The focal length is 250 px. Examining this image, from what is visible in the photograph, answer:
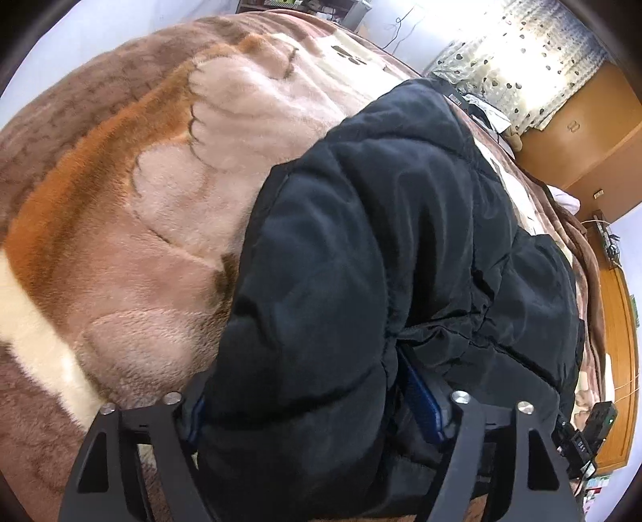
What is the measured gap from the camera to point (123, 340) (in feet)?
0.394

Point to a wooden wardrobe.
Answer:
(578, 140)

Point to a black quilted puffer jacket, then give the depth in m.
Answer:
(401, 240), 0.086 m

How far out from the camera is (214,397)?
0.228ft

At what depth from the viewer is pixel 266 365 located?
0.067 meters

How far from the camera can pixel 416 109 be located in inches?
3.78

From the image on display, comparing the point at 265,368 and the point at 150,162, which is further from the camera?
the point at 150,162

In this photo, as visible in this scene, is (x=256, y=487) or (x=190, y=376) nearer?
(x=256, y=487)

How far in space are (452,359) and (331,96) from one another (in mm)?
387

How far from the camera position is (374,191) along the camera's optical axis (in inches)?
3.28

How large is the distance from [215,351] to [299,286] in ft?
0.375

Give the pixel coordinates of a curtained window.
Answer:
(521, 56)

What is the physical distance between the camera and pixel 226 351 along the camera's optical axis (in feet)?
0.226

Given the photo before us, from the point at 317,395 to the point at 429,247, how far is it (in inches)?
2.80

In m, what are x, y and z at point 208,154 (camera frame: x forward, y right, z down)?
(0.186, -0.099, -0.114)

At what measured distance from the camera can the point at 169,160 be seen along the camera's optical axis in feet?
0.541

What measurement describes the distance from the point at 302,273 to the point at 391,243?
3.5 cm

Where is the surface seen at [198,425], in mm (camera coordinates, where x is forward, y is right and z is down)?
(67, -41, 49)

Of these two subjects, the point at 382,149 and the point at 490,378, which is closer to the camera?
the point at 382,149

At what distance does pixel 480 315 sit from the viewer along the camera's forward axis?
0.123m
